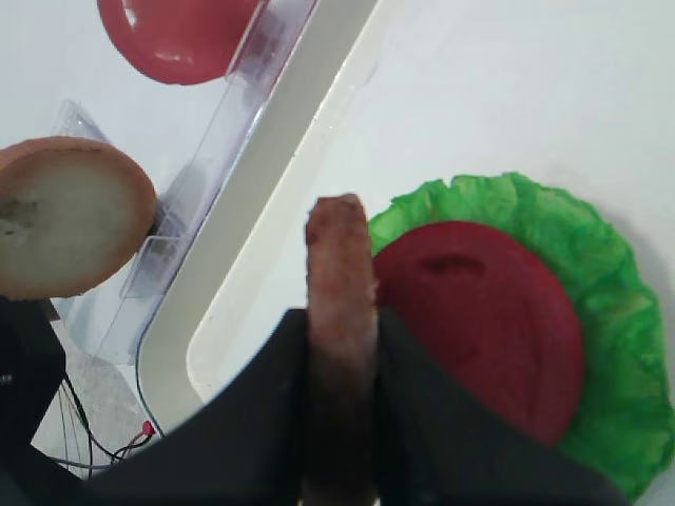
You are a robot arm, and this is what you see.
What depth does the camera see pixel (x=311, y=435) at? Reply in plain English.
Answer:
Looking through the camera, pixel (x=311, y=435) is about 9.5 cm away.
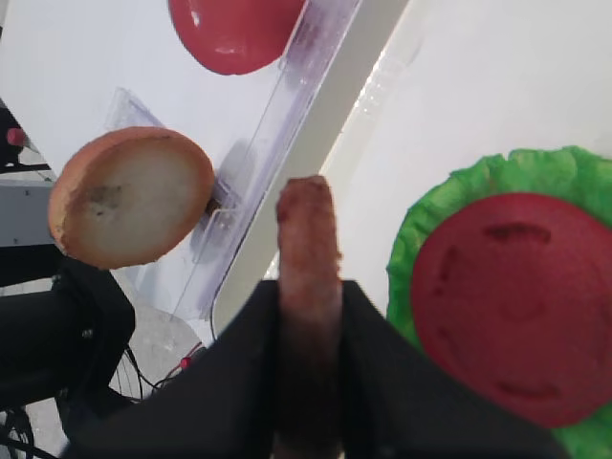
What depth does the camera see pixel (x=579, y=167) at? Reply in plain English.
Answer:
Looking through the camera, pixel (x=579, y=167) is about 16.3 cm away.
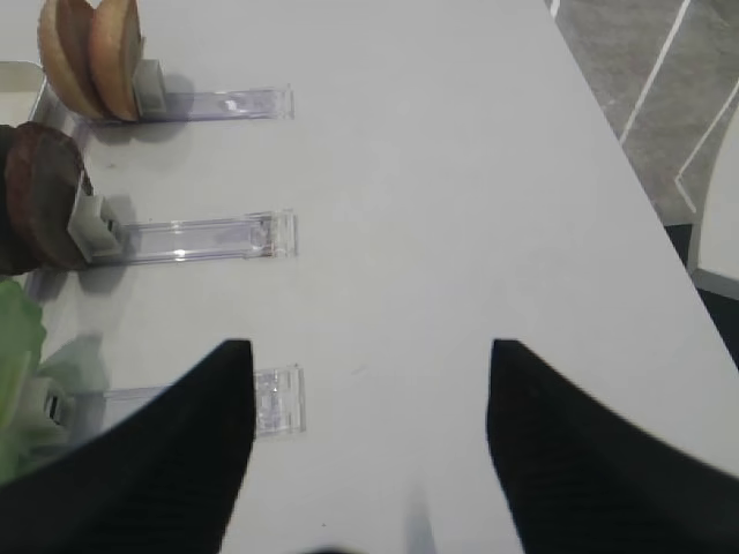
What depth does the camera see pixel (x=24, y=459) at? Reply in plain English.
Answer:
Looking through the camera, pixel (x=24, y=459) is about 30.8 cm away.
